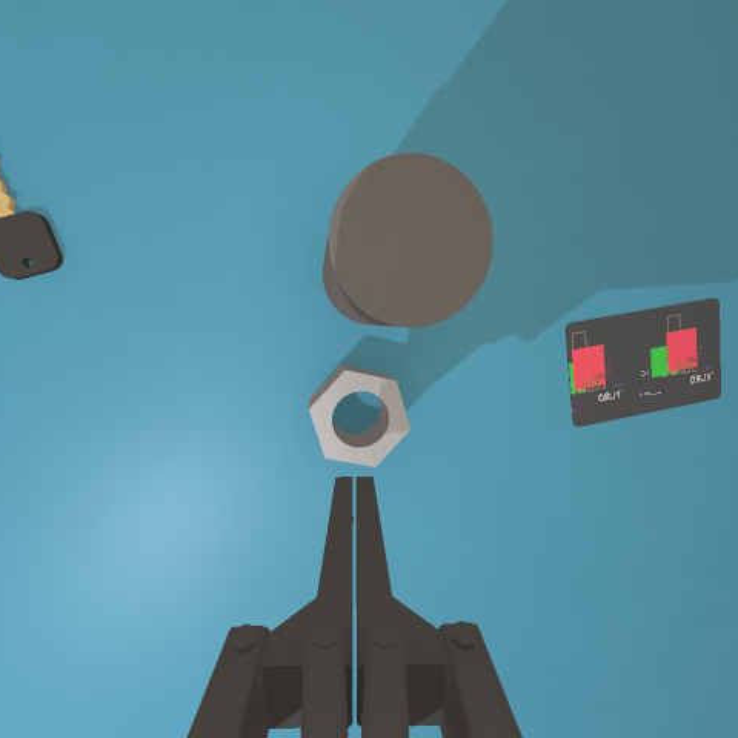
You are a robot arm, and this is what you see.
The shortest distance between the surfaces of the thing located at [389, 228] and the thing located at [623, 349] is 78 millimeters.
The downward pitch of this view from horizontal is 79 deg.
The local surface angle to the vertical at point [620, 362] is 90 deg.
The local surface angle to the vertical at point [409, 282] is 90 deg.
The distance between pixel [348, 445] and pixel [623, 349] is 149 millimeters.
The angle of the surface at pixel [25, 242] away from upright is 90 deg.
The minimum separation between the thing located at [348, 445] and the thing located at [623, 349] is 89 millimeters.
